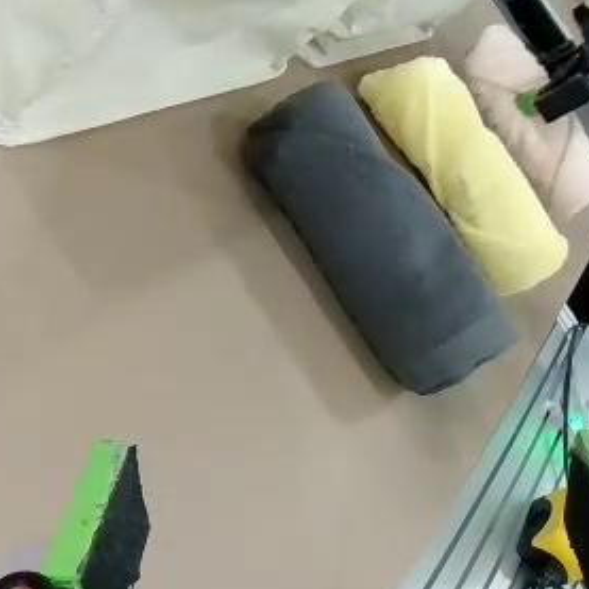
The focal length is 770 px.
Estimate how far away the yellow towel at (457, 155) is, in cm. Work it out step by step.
Actual size ~ 21.4 cm
Edge pixels: (396, 68), (544, 279)
Size in the image = sqrt((544 - 396)**2 + (279 - 68)**2) = 258 px
Distance = focal length * actual size / size in the image = 770 * 21.4 / 258 = 63.9 cm
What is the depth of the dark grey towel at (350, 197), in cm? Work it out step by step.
Actual size ~ 20.5 cm
Edge pixels: (286, 100), (469, 375)
Size in the image = sqrt((469 - 286)**2 + (375 - 100)**2) = 330 px
Distance = focal length * actual size / size in the image = 770 * 20.5 / 330 = 47.8 cm
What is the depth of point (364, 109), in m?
0.661
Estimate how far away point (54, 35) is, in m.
0.341
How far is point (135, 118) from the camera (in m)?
0.452
